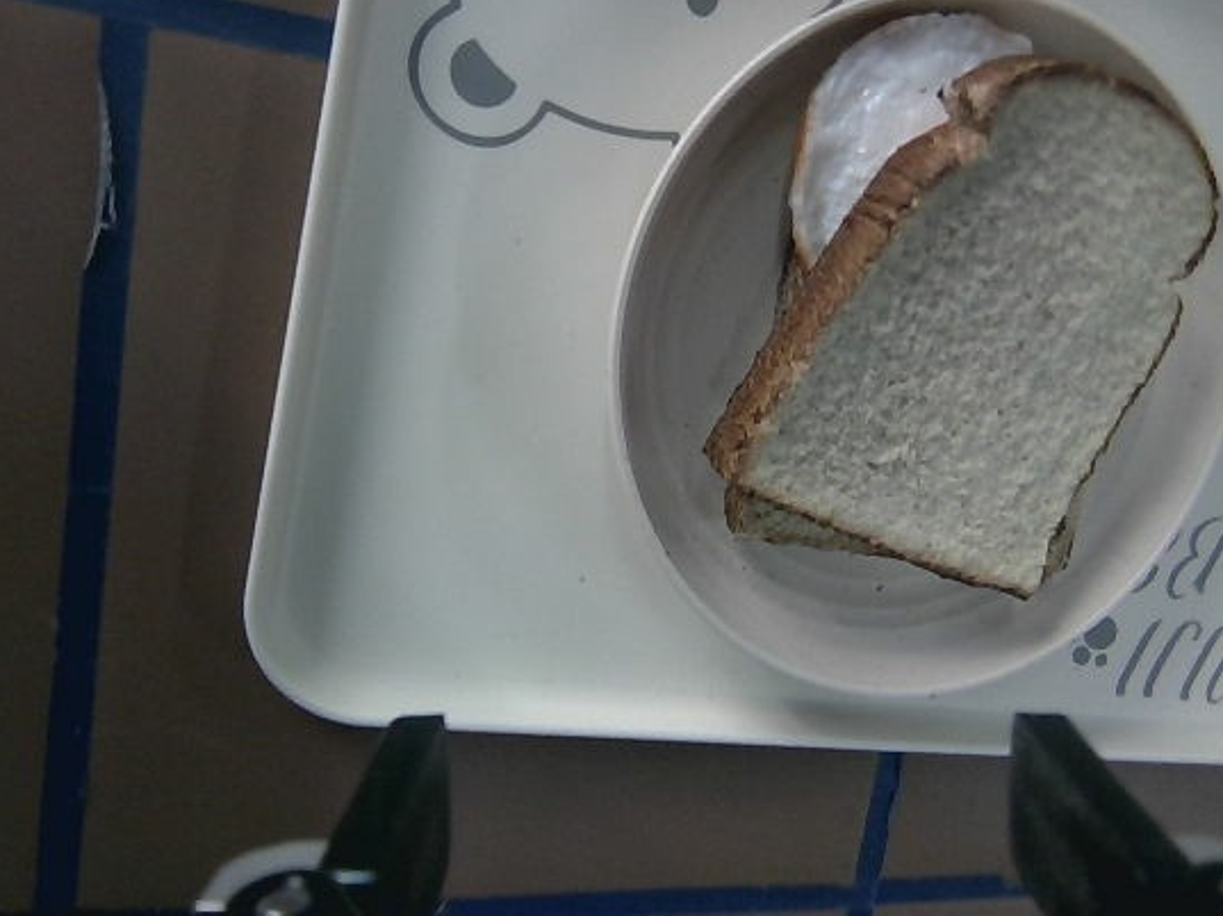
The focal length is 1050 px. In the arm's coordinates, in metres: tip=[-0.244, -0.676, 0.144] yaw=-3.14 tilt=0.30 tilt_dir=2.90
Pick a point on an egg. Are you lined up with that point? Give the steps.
Egg: pixel (877, 96)
Spot straight below the gripper: (538, 495)
Offset right in the image ≈ 0.081 m
Offset up in the image ≈ 0.106 m
Image right, in the arm's axes = (cos(yaw), sin(yaw)) = (cos(-3.14), sin(-3.14)) = (-1.000, -0.002)
Image up, in the arm's axes = (-sin(yaw), cos(yaw)) = (0.002, -1.000)
Move = offset right * image right + offset up * image up = 0.081 * (-1.000, -0.002) + 0.106 * (0.002, -1.000) = (-0.081, -0.106) m
Goal = tip + move = (-0.244, -0.676) + (-0.081, -0.106) = (-0.325, -0.782) m
Distance to move = sqrt((-0.081)^2 + (-0.106)^2) = 0.133 m
Lined up (within 0.02 m)? 0.133 >= 0.02, so no
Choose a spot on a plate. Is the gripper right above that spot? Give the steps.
Plate: pixel (843, 620)
Spot straight below the gripper: (538, 495)
Offset right in the image ≈ 0.093 m
Offset up in the image ≈ -0.048 m
Image right, in the arm's axes = (cos(yaw), sin(yaw)) = (cos(-3.14), sin(-3.14)) = (-1.000, -0.002)
Image up, in the arm's axes = (-sin(yaw), cos(yaw)) = (0.002, -1.000)
Move = offset right * image right + offset up * image up = 0.093 * (-1.000, -0.002) + (-0.048) * (0.002, -1.000) = (-0.093, 0.048) m
Goal = tip + move = (-0.244, -0.676) + (-0.093, 0.048) = (-0.337, -0.628) m
Distance to move = sqrt((-0.093)^2 + 0.048^2) = 0.105 m
Lined up (within 0.02 m)? 0.105 >= 0.02, so no
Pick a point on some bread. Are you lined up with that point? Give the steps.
Bread: pixel (923, 413)
Spot straight below the gripper: (538, 495)
Offset right in the image ≈ 0.085 m
Offset up in the image ≈ 0.029 m
Image right, in the arm's axes = (cos(yaw), sin(yaw)) = (cos(-3.14), sin(-3.14)) = (-1.000, -0.002)
Image up, in the arm's axes = (-sin(yaw), cos(yaw)) = (0.002, -1.000)
Move = offset right * image right + offset up * image up = 0.085 * (-1.000, -0.002) + 0.029 * (0.002, -1.000) = (-0.085, -0.029) m
Goal = tip + move = (-0.244, -0.676) + (-0.085, -0.029) = (-0.329, -0.705) m
Distance to move = sqrt((-0.085)^2 + (-0.029)^2) = 0.090 m
Lined up (within 0.02 m)? 0.090 >= 0.02, so no
